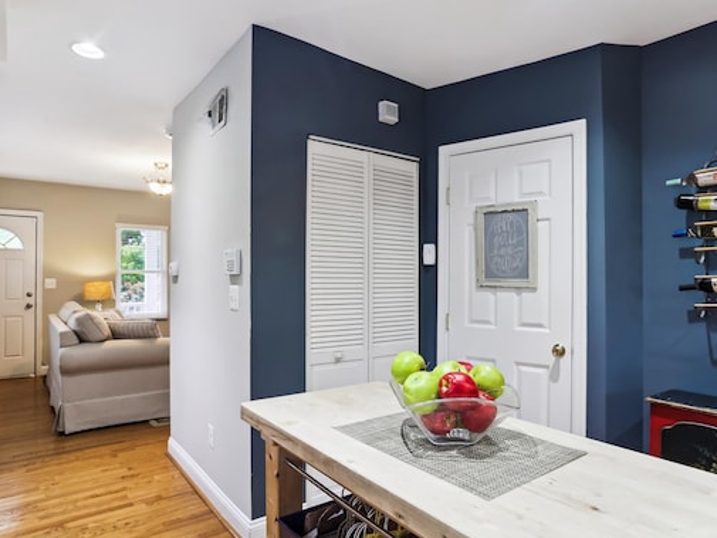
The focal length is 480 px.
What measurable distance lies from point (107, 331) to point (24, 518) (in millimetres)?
1826

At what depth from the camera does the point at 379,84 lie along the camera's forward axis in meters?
2.79

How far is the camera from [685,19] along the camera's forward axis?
7.41 feet

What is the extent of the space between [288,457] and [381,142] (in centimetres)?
192

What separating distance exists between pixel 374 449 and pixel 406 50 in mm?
2129

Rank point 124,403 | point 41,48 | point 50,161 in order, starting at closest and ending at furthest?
point 41,48, point 124,403, point 50,161

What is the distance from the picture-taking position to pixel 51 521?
2.42 metres

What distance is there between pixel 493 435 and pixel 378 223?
67.5 inches

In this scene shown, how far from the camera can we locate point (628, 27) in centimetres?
231

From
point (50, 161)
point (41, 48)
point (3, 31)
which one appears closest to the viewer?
point (3, 31)

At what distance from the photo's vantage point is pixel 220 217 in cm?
258

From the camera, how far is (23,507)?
257 cm

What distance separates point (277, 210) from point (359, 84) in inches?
35.5

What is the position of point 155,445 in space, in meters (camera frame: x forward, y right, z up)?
(3.53, -1.50, -1.30)

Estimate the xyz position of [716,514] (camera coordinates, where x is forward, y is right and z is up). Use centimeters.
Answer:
(79, 59, -40)

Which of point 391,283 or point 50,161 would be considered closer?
point 391,283

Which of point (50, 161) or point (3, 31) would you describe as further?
point (50, 161)

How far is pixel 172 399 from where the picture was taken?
132 inches

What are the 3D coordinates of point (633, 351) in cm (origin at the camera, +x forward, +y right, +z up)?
(246, 140, -42)

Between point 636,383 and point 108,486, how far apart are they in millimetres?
3011

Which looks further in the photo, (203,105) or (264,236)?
(203,105)

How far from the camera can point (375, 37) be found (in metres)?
2.40

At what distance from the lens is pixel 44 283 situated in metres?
6.02
